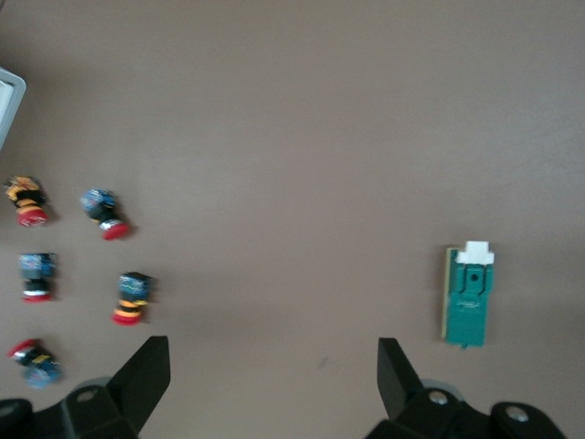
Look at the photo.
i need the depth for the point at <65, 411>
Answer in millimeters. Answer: 99
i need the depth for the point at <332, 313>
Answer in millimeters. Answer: 504
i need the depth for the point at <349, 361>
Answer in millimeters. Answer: 503
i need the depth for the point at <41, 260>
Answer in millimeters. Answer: 560
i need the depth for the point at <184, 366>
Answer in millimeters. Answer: 547
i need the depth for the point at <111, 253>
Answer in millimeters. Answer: 560
